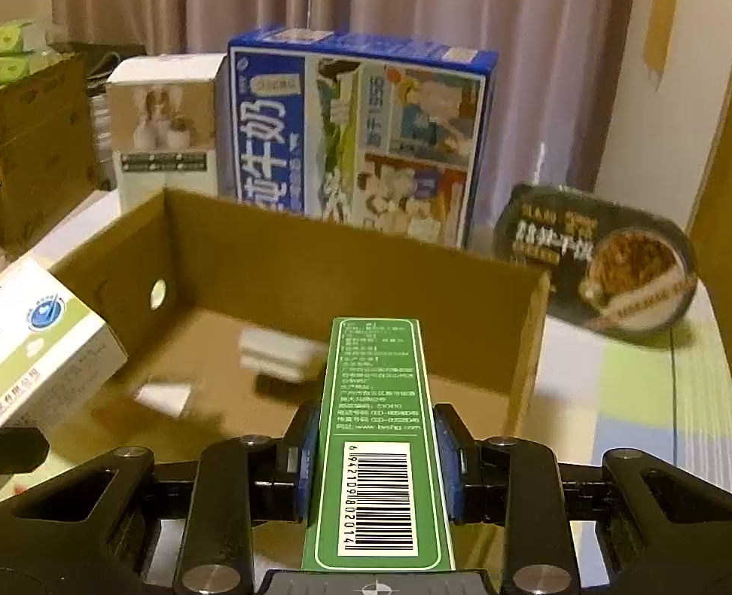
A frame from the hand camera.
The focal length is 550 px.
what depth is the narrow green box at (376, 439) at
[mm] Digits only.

113

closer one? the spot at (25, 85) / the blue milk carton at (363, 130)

blue milk carton at (363, 130)

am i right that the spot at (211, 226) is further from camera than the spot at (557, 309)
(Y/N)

N

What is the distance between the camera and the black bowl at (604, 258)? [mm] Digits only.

507

